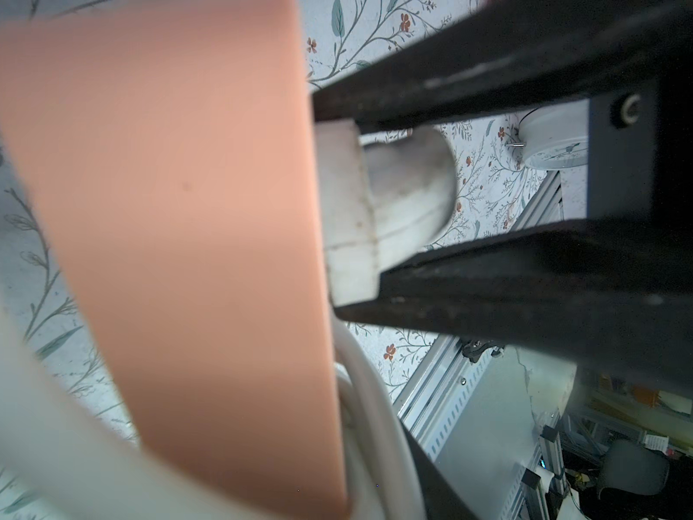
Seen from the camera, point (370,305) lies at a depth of 74 millimeters.
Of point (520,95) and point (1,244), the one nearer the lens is point (520,95).
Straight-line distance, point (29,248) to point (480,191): 456 millimeters.
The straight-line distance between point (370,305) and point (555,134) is 457 millimeters.
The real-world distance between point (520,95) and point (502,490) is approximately 721 millimeters.
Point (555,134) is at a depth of 417 millimeters.
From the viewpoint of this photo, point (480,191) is 423 millimeters away.
